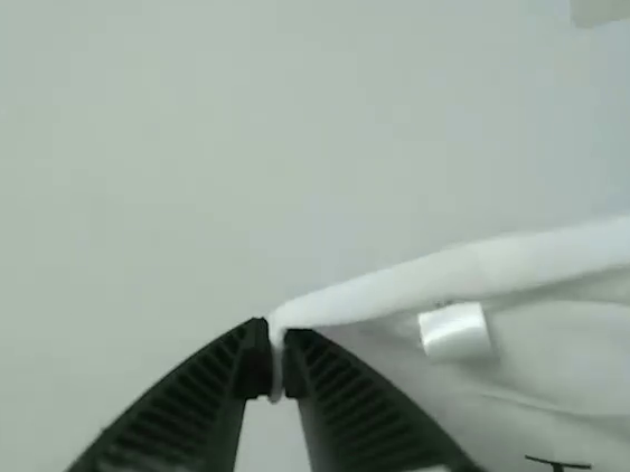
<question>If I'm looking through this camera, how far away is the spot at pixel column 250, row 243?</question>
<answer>14.0 in</answer>
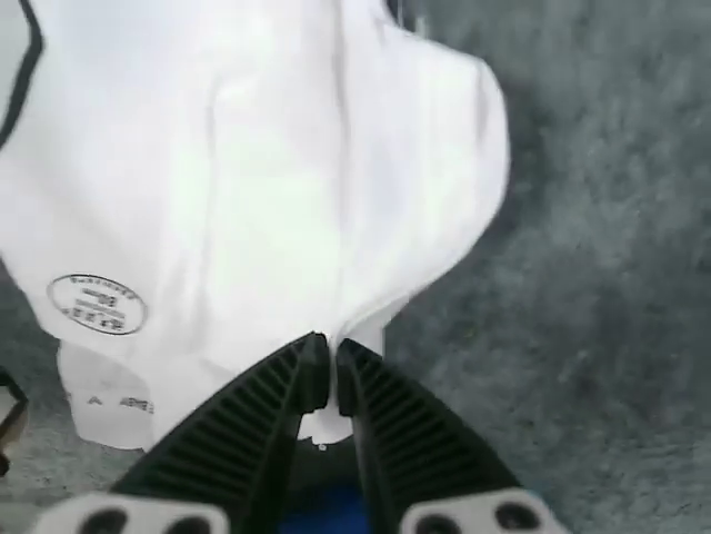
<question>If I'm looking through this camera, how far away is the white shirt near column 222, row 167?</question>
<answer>6.2 in</answer>
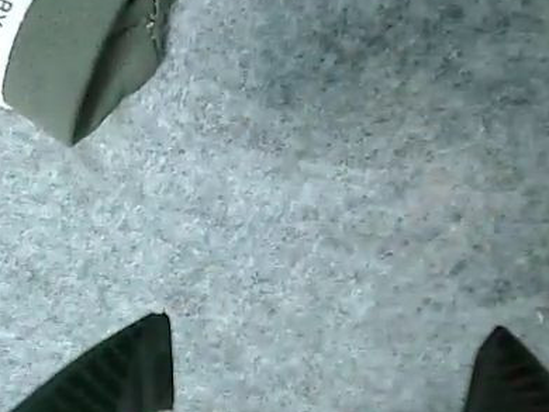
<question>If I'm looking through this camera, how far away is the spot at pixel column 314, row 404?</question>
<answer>9.0 in</answer>
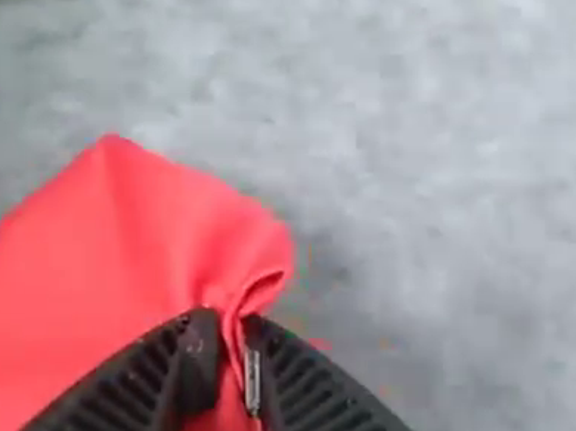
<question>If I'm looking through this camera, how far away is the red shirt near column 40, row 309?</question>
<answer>5.7 in</answer>
